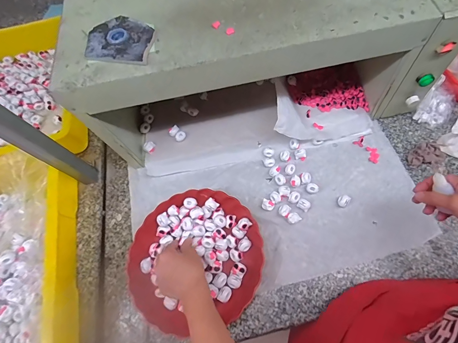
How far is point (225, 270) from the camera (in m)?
0.506
